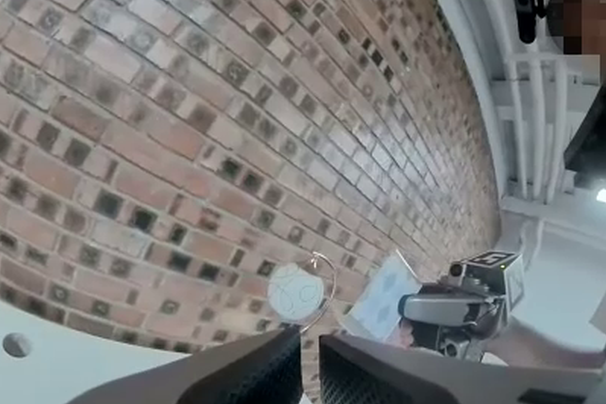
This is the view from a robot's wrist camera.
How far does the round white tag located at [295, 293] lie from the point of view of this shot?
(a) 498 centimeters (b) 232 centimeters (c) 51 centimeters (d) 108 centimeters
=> (c)
